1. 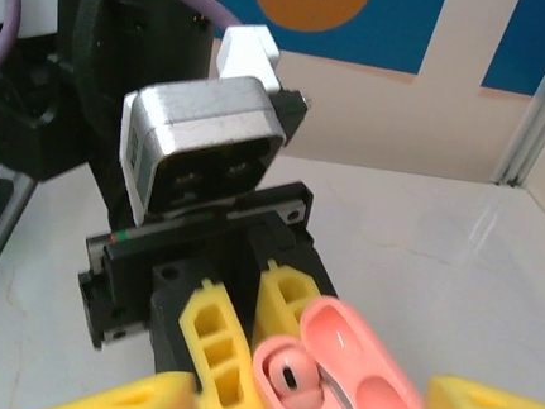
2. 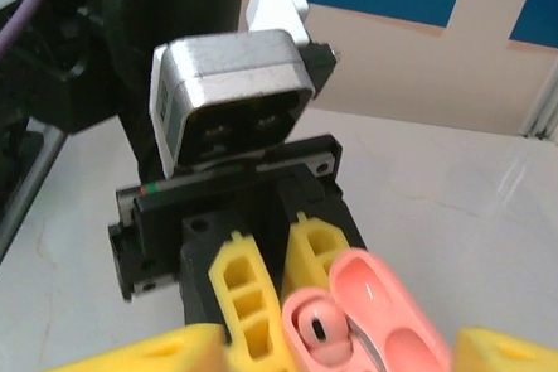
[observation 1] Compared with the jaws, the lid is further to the right in the image.
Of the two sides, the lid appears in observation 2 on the right.
